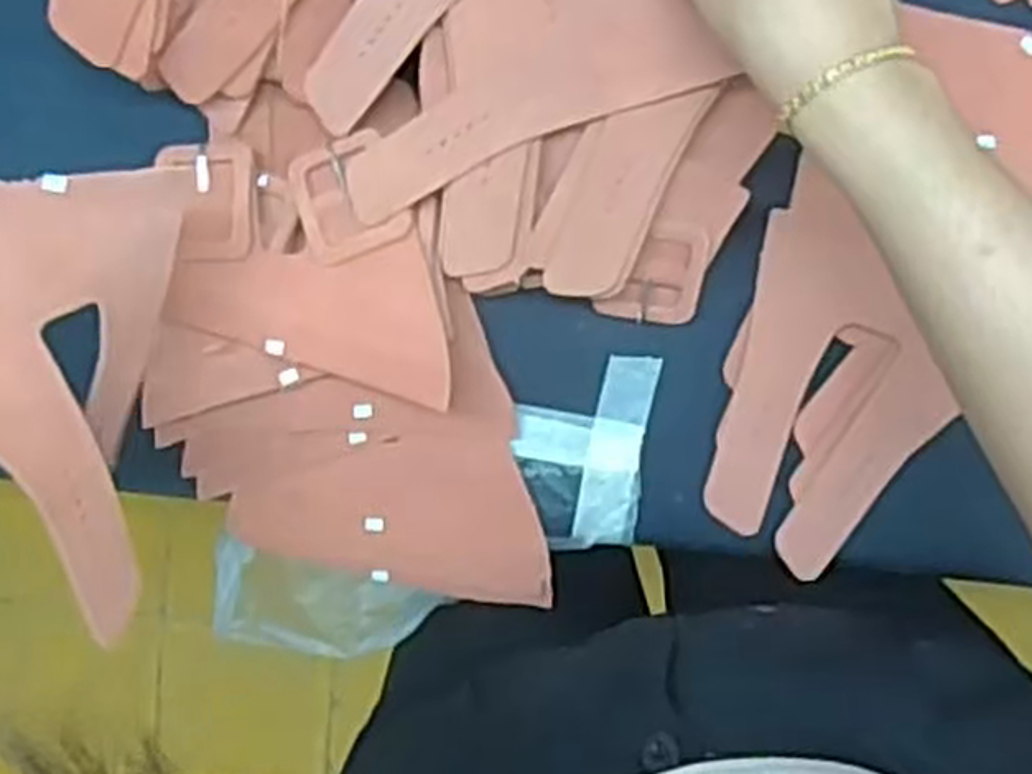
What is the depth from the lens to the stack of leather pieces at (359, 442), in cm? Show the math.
Edges: (141, 413), (513, 413)
True size parallel to the image plane ~ 16.8 cm
Size in pixels = 513 - 141 = 372 px
Focal length ~ 1210 px
Depth = focal length * true size / size in pixels = 1210 * 16.8 / 372 = 54.6 cm
